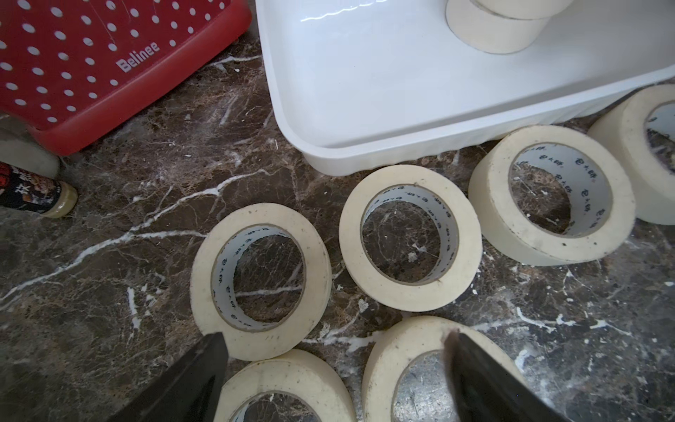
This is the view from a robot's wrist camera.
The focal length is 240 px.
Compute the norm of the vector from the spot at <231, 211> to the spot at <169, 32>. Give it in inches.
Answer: 7.5in.
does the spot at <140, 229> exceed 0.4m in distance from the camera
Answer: No.
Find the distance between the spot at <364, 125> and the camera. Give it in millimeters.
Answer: 265mm.
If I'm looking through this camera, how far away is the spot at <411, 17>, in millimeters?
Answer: 299mm.
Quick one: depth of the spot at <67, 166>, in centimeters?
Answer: 27.9cm.
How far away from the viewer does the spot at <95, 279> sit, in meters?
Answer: 0.240m.
